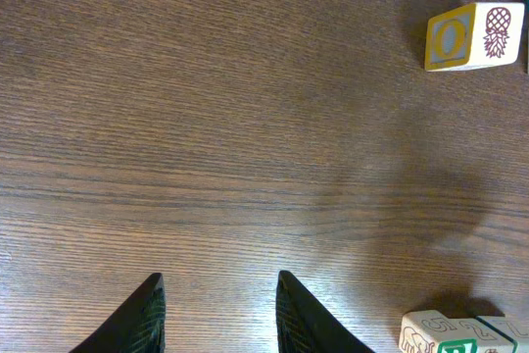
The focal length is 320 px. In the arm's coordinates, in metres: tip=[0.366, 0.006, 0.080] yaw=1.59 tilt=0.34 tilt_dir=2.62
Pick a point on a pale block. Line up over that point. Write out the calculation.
Pale block: pixel (473, 33)
Going straight down, the gripper lands at: (193, 209)
Error right in the picture ≈ 0.141 m
Error up in the picture ≈ 0.096 m
Picture right, in the arm's axes = (cos(yaw), sin(yaw)) = (cos(1.59), sin(1.59)) = (-0.019, 1.000)
Picture up, in the arm's axes = (-sin(yaw), cos(yaw)) = (-1.000, -0.019)
Move = error right × picture right + error up × picture up = 0.141 × (-0.019, 1.000) + 0.096 × (-1.000, -0.019) = (-0.099, 0.139) m
Target = tip + move = (0.366, 0.006) + (-0.099, 0.139) = (0.267, 0.145) m
Distance to move = √((-0.099)² + 0.139²) = 0.171 m
Lined up to begin with (within 0.02 m)? 0.171 ≥ 0.02, so no
